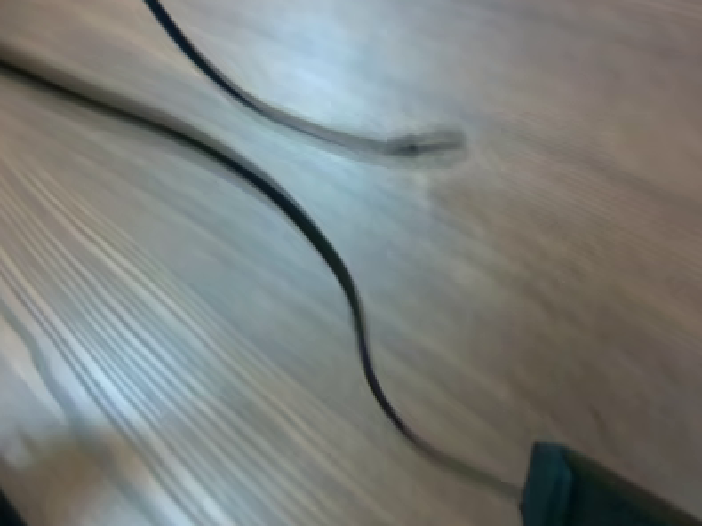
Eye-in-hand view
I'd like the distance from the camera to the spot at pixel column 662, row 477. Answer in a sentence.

From the lens, the spot at pixel column 662, row 477 is about 10.7 in away.

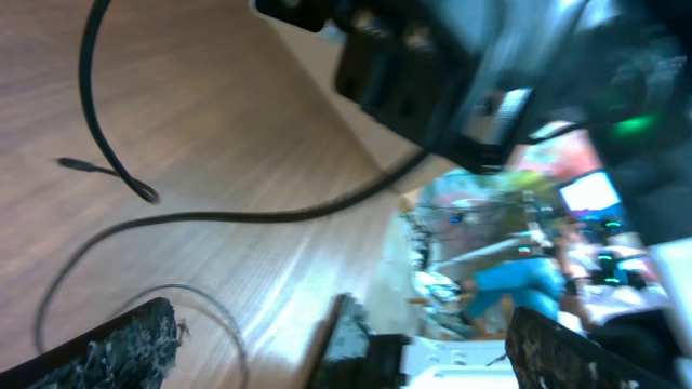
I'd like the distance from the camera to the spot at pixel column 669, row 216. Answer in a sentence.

From the lens, the spot at pixel column 669, row 216 is about 6.2 in away.

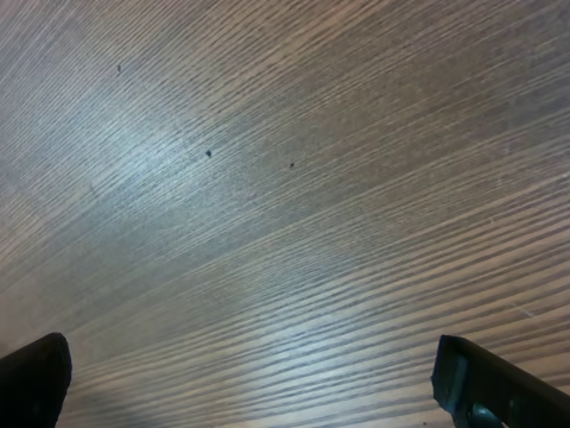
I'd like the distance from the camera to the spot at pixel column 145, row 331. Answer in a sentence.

From the lens, the spot at pixel column 145, row 331 is about 12.3 in away.

